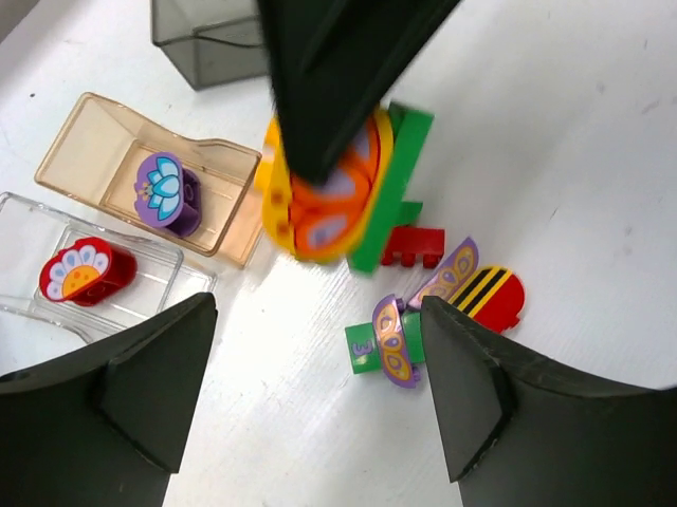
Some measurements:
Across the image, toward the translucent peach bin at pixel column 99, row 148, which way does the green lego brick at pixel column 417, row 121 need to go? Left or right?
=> left
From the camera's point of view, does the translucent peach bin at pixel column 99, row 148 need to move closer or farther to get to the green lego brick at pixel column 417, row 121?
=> closer
